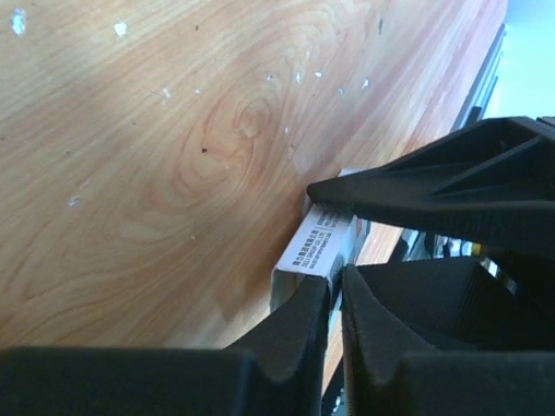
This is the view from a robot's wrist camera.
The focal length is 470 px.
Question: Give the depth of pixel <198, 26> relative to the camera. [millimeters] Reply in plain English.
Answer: It's 102 millimetres away.

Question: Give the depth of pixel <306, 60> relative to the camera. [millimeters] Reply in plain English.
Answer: It's 147 millimetres away.

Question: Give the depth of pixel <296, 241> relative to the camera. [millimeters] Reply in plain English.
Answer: It's 146 millimetres away.

